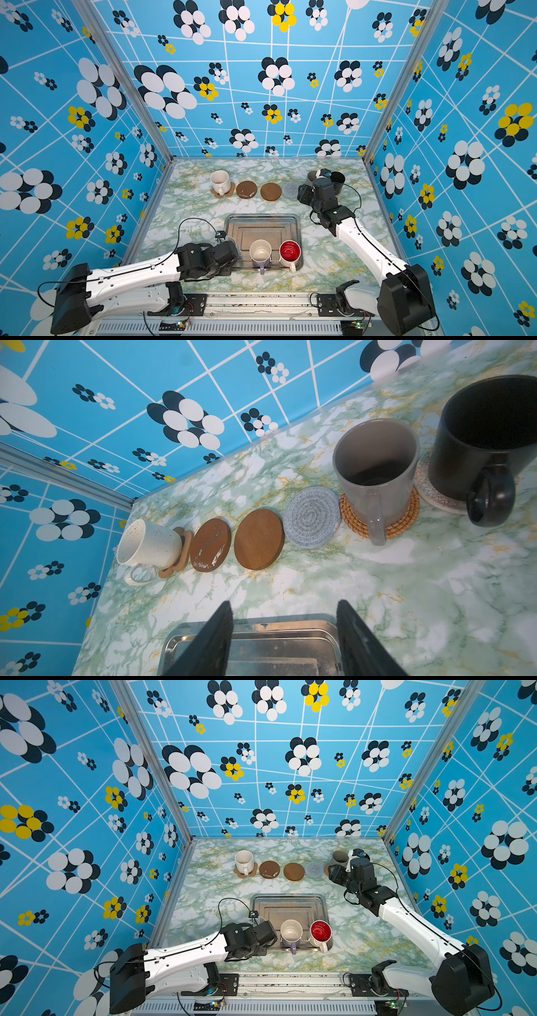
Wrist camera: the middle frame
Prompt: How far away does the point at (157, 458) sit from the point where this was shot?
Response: 57.6 cm.

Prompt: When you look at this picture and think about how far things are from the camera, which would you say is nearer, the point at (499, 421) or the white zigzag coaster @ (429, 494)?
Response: The point at (499, 421).

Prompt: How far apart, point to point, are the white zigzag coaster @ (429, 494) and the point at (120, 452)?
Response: 75.5 cm.

